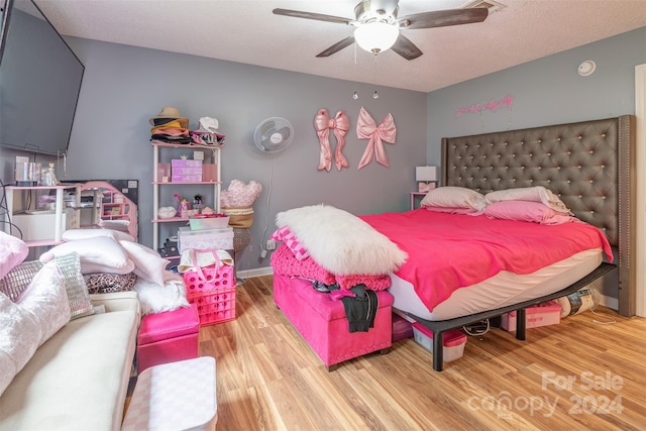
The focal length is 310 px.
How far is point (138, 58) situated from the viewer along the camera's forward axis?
2857 mm

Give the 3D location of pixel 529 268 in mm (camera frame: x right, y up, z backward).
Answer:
(1283, -332, -1908)

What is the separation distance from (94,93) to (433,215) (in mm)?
3461

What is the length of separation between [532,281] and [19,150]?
3.37m

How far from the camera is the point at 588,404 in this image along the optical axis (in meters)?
1.52

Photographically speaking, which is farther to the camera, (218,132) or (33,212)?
(218,132)

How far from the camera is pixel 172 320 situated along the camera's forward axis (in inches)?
64.9

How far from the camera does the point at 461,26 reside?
246 centimetres

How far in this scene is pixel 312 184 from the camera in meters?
3.74

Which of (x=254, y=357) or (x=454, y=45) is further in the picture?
(x=454, y=45)

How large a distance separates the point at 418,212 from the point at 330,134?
1416mm

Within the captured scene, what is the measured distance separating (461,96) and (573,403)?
3.43 m

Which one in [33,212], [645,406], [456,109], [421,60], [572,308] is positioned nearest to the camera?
[645,406]

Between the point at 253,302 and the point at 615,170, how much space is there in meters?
3.28

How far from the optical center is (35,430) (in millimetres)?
800

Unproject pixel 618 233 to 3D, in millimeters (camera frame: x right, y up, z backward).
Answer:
(2452, -151, -2551)

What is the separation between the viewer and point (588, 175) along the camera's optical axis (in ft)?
8.93

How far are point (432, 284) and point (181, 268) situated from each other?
170 centimetres

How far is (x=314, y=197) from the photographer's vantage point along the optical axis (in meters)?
3.77

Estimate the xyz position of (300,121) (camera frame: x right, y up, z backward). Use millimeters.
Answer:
(-266, 1100, -3600)

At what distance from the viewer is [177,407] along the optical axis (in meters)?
1.08

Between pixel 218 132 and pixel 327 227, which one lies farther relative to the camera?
pixel 218 132

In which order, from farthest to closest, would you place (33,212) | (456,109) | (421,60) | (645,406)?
(456,109) > (421,60) > (33,212) > (645,406)
